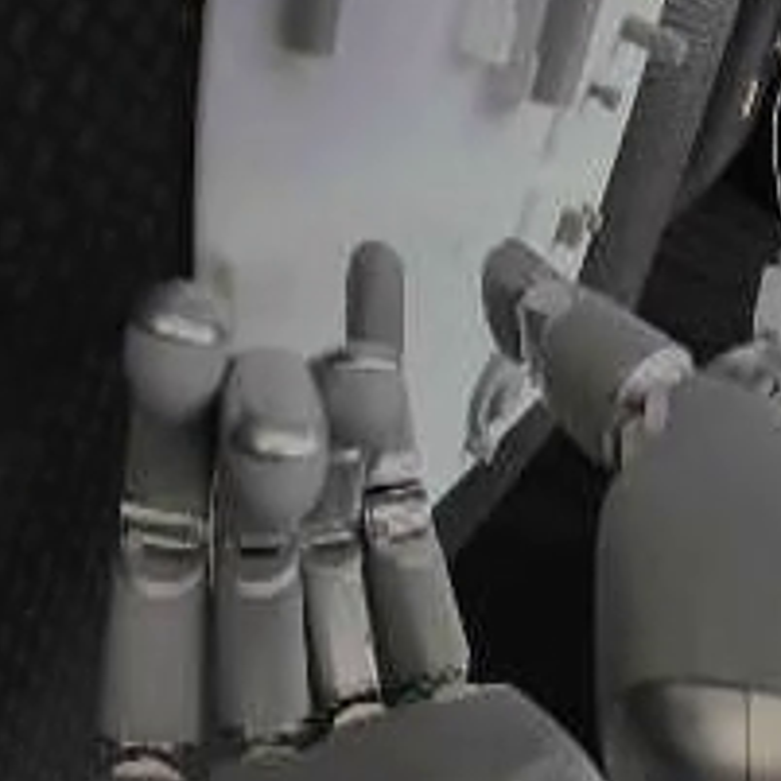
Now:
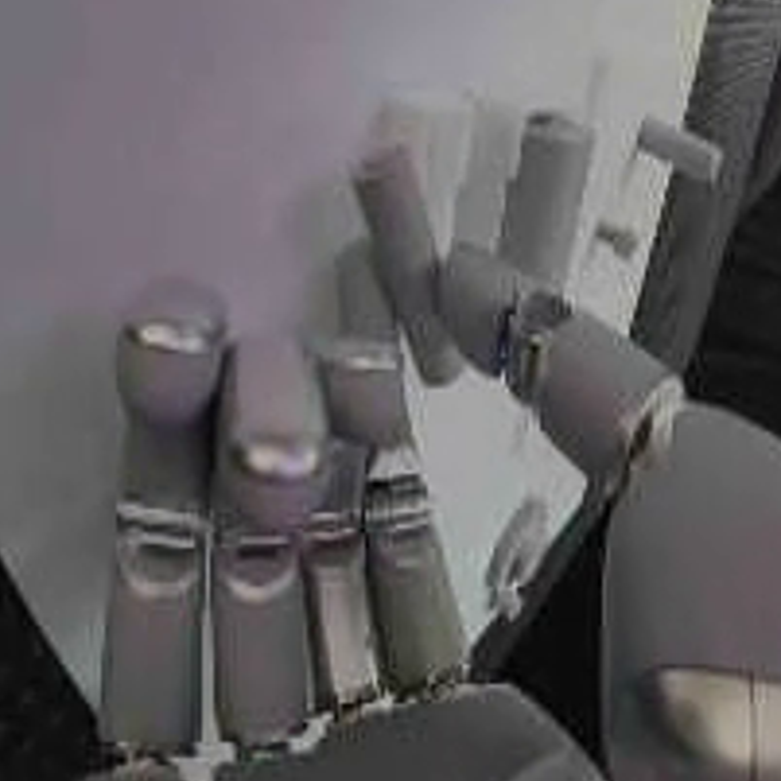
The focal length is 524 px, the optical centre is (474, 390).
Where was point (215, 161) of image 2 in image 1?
out of view
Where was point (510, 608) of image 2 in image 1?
[489, 447]
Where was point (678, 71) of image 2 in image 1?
out of view
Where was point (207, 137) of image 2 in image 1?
out of view
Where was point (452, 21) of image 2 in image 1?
out of view
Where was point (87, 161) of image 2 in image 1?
out of view
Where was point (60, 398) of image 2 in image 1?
out of view
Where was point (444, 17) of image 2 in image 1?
out of view
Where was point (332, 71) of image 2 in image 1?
out of view
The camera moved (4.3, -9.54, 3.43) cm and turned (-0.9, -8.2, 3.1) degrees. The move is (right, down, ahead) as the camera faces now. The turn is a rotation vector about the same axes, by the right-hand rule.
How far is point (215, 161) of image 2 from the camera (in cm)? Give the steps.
Same point in image 1: out of view, so can't triangulate
Estimated depth ≈ 9.5 cm
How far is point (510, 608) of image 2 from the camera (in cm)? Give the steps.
Same point in image 1: (489, 447)
Lens distortion: too large to triangulate
Estimated depth ≈ 35.2 cm
